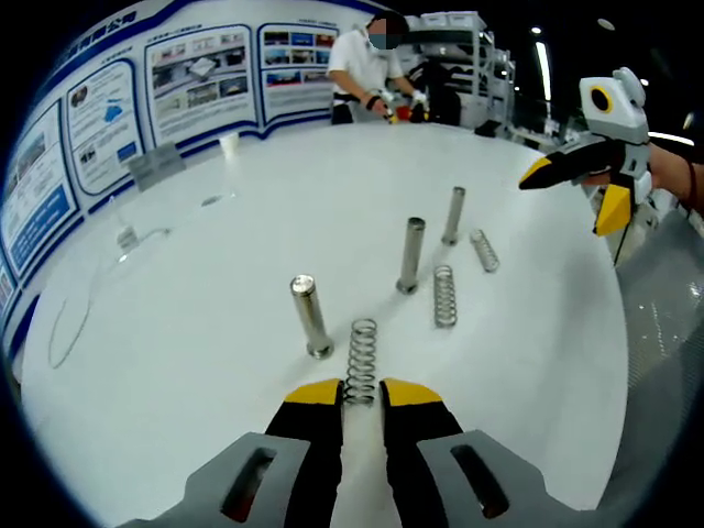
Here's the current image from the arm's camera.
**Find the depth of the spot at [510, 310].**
15.4 cm

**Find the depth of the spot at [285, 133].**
197.8 cm

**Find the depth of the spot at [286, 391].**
11.8 cm

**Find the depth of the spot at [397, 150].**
54.8 cm

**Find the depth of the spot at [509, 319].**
14.8 cm

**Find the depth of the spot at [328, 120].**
221.6 cm

